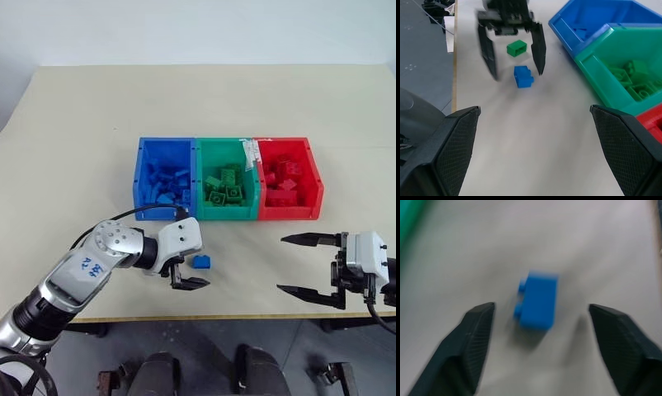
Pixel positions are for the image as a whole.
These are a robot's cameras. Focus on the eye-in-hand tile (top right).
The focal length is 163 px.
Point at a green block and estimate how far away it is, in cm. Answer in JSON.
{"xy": [517, 47], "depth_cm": 27.6}
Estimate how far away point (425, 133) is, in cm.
37.8
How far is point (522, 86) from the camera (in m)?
0.234
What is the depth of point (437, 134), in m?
0.064
